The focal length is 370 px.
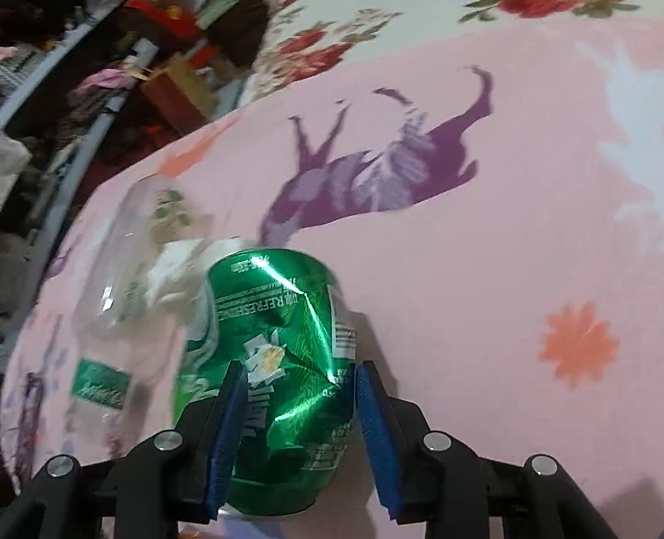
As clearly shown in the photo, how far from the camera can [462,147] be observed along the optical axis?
0.192m

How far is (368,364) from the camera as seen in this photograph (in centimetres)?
11.3

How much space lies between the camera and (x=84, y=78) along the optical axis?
3.956 ft

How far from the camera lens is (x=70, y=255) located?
52.1 cm

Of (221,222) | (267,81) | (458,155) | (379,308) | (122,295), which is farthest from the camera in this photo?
(267,81)

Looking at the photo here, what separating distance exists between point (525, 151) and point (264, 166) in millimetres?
200

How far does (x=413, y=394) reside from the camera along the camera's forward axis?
14.2 cm

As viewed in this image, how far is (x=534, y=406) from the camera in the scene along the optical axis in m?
0.114

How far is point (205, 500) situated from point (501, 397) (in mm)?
110

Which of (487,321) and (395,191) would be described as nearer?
(487,321)

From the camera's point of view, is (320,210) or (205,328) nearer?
(205,328)

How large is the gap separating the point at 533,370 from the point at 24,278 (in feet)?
3.787

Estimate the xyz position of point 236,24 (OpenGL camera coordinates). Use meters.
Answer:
(-0.430, 1.199, -1.438)

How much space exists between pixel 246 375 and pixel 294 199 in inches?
6.19

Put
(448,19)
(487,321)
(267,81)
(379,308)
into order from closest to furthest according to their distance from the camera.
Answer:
(487,321) < (379,308) < (448,19) < (267,81)

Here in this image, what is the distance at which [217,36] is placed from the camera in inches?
59.44

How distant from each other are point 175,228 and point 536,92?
0.264 metres

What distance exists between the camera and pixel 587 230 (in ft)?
0.434

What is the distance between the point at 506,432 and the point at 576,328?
48 millimetres

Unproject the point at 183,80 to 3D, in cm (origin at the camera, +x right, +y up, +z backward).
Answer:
(-64.3, 86.4, -138.6)

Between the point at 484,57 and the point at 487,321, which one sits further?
the point at 484,57

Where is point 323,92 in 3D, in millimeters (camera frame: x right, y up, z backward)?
(-5, 162, -306)

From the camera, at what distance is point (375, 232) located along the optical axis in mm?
194
